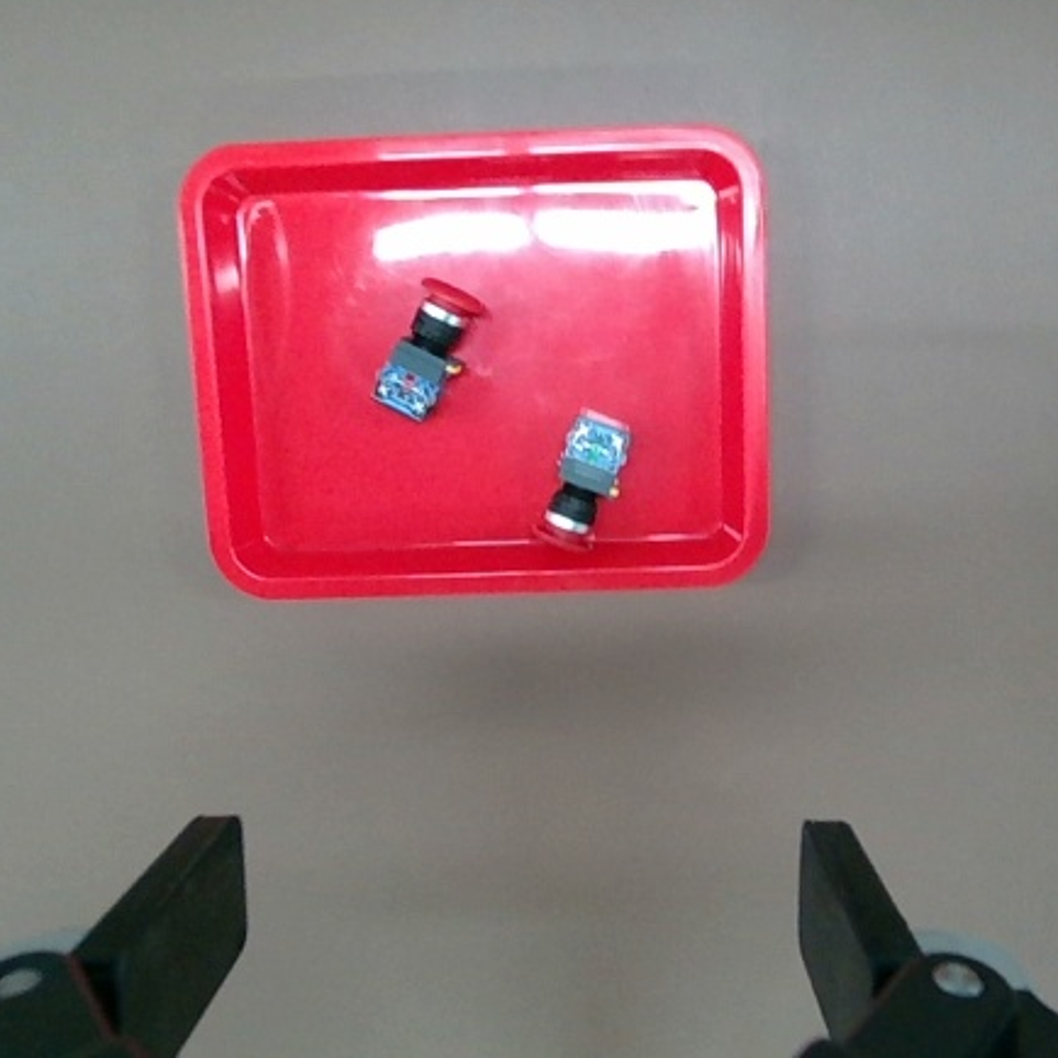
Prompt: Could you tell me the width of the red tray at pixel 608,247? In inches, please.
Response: 13.0

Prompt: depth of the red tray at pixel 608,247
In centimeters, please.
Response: 56.4

